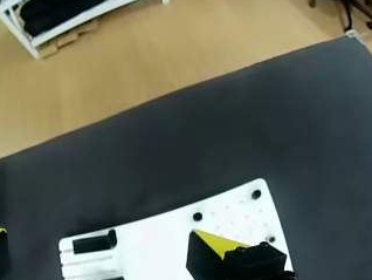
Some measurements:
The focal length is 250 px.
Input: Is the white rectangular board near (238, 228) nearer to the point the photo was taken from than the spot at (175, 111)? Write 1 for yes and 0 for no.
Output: 1
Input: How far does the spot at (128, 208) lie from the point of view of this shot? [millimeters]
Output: 326 mm.
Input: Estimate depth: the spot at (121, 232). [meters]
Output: 0.303 m.
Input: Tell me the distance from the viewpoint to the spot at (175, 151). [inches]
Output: 14.0 in.
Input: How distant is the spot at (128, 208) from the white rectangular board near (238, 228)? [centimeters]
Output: 15.1 cm.
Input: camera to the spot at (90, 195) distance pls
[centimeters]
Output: 33.9 cm.
